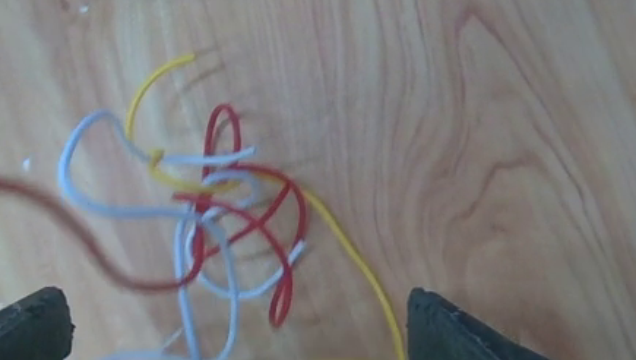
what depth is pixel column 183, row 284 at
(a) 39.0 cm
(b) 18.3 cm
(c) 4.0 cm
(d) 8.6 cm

b

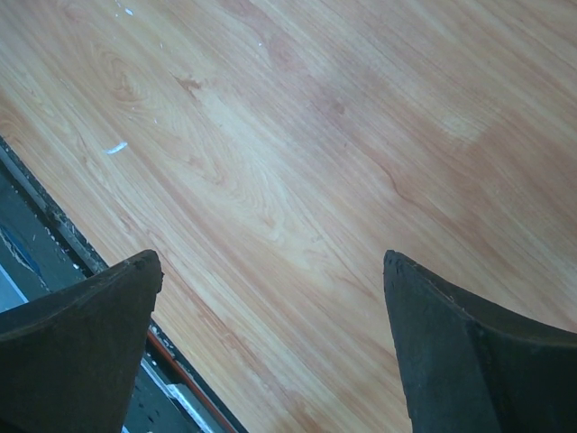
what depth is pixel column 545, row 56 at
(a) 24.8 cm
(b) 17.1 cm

b

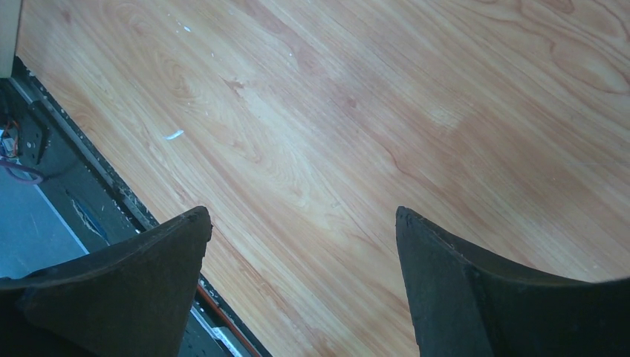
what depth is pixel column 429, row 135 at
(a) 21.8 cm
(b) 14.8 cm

a

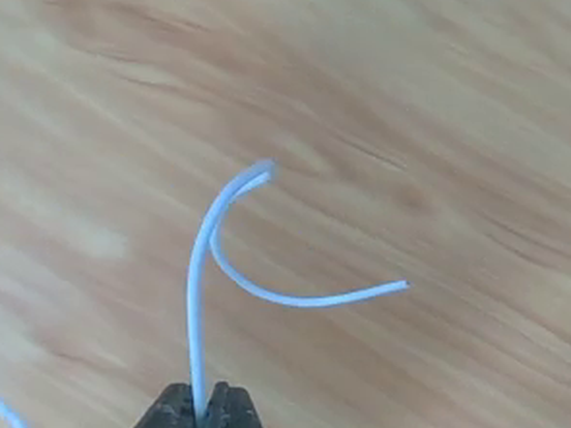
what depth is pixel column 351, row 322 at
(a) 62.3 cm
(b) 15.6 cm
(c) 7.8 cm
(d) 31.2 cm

d

